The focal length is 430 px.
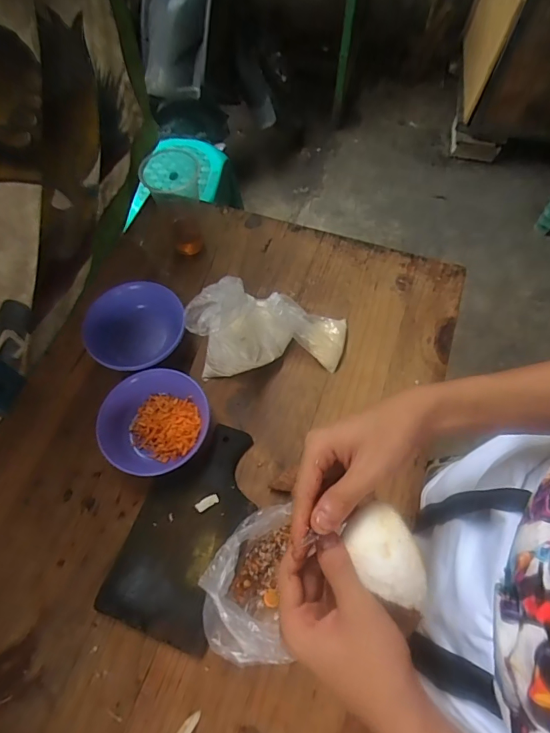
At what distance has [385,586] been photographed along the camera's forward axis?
0.30 metres

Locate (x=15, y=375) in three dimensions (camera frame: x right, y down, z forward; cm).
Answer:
(-39.7, 1.4, 66.2)

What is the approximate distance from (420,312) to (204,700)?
24.03 inches

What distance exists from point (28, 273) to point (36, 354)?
0.566ft

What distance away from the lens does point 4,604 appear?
54.8cm

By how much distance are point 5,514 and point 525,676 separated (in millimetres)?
636

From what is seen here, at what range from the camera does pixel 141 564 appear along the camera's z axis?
543 millimetres

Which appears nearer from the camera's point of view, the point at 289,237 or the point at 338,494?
the point at 338,494

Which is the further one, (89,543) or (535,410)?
(89,543)

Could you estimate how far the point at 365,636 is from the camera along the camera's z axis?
0.28 m

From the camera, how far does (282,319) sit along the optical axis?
2.142ft

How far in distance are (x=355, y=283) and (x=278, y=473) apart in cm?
36.2

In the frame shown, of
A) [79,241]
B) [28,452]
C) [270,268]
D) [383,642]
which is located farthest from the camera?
[79,241]

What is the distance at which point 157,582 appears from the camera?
0.53 metres

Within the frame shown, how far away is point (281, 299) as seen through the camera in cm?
66.4

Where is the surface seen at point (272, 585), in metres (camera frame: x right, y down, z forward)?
(-0.003, 0.266, 0.525)

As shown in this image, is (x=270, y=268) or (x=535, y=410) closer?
(x=535, y=410)

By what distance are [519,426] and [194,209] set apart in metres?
0.70

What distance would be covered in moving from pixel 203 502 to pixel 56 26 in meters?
0.87

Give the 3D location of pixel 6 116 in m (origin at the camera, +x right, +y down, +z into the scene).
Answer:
(-0.431, -0.402, 0.696)

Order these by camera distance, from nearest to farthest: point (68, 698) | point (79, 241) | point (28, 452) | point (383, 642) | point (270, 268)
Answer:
1. point (383, 642)
2. point (68, 698)
3. point (28, 452)
4. point (270, 268)
5. point (79, 241)

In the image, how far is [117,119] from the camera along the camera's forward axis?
1034 millimetres

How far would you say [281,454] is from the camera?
0.62m
